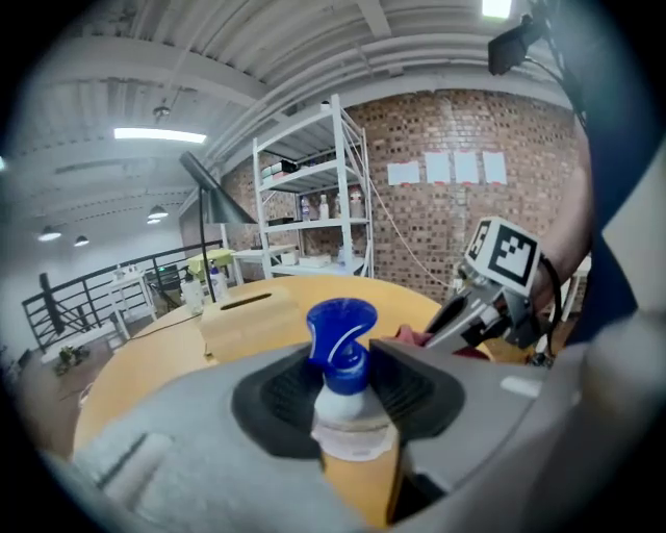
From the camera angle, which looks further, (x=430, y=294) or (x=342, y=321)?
(x=430, y=294)

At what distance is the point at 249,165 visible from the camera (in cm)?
219.2

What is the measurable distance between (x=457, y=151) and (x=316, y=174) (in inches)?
50.00

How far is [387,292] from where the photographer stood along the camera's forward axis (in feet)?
1.75

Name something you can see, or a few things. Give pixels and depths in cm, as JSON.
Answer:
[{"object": "blue pump", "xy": [340, 338], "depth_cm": 7.9}]

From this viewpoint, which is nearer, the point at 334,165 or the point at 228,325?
the point at 228,325

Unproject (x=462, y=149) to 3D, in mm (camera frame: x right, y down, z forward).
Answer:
(1092, -1024, 985)

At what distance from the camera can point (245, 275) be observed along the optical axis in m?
2.89

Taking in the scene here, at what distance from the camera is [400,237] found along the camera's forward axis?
1.46 m

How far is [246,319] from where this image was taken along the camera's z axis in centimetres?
30.3

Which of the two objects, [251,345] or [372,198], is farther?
[372,198]

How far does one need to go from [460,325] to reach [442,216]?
143.9cm

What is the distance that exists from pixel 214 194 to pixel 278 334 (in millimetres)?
414

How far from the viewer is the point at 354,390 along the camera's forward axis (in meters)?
0.08

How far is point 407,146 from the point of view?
1.20 m

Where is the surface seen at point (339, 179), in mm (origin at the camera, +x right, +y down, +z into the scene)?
(-1, -577, 990)

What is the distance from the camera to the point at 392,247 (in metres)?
1.51

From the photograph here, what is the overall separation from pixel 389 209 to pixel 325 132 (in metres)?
0.93
